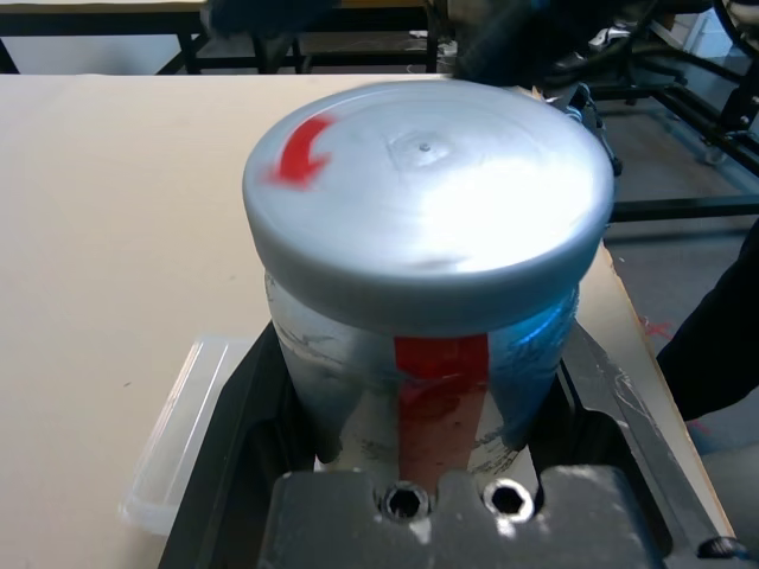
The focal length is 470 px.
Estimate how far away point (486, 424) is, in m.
0.077
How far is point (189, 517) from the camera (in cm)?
6.6
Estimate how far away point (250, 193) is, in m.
0.067
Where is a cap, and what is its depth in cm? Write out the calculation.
Position in the image: (435, 208)
Edge pixels: (247, 208), (610, 208)
Span in pixels = 610 - 247 = 363 px
True span ≈ 5.0 cm
Depth = focal length × true span / span in pixels = 470 × 5.0 / 363 = 6.5 cm
